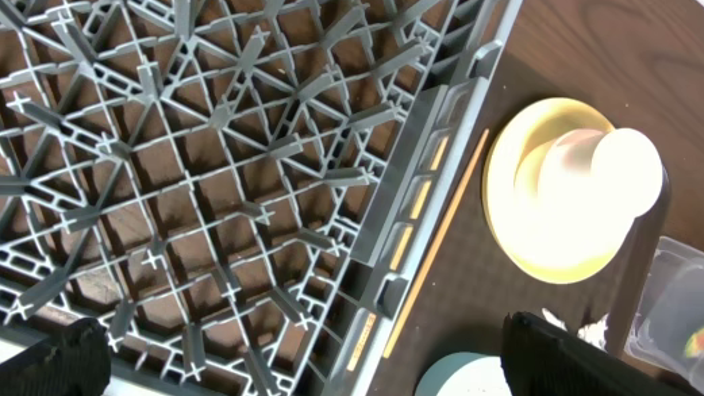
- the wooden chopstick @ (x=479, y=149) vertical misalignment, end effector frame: 3.4 in down.
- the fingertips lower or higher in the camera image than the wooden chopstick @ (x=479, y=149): Lower.
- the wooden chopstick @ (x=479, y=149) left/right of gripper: Right.
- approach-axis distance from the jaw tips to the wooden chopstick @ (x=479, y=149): 13.0 in.
